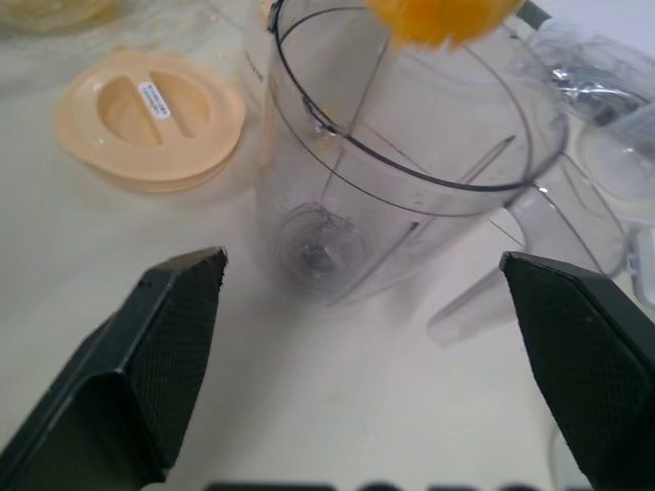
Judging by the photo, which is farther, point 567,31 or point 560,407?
point 567,31

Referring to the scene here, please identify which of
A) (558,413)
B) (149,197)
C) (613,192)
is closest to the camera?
(558,413)

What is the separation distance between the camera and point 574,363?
0.07 m

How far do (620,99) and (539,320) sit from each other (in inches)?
22.81

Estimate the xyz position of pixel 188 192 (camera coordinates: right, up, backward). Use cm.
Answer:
(-10.0, 3.8, -29.8)

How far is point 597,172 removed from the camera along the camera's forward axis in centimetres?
49.1

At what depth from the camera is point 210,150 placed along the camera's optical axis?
307 millimetres

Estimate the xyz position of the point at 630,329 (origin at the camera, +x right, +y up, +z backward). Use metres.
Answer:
(0.047, -0.013, -0.062)

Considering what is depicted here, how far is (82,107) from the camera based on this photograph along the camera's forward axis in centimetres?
28.3

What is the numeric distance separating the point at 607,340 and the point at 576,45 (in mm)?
656

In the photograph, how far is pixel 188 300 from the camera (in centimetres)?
7.5

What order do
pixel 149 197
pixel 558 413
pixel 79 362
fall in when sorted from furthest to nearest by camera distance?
pixel 149 197
pixel 558 413
pixel 79 362

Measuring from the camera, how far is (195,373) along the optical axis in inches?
3.15

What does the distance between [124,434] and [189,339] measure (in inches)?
0.78

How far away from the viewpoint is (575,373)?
72 mm

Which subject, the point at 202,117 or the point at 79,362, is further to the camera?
the point at 202,117

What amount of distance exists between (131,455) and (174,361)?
0.050ft

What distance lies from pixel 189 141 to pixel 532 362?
279mm

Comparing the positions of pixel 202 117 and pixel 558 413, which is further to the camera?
pixel 202 117

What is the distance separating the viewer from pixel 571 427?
74 millimetres

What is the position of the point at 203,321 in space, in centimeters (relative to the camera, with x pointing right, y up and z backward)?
(-2.5, -1.6, -8.4)

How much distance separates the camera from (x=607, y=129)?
0.51 metres
